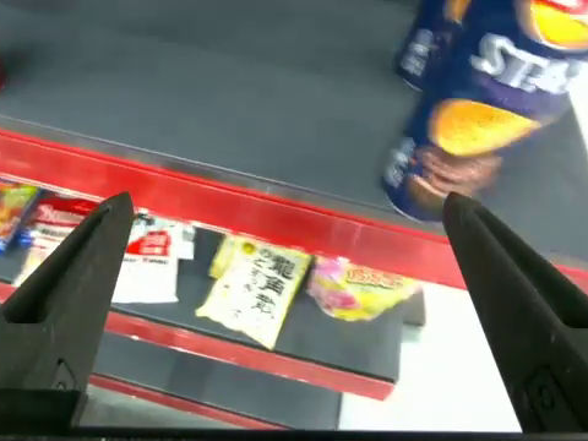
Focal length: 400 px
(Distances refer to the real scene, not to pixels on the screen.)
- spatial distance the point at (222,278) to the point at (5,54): 16.9 inches
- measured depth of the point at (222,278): 25.7 inches
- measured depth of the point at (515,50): 6.9 inches
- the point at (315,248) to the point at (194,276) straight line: 16.7 inches
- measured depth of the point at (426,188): 9.8 inches
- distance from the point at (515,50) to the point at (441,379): 44.9 inches
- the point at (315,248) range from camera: 11.5 inches
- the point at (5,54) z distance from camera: 12.4 inches
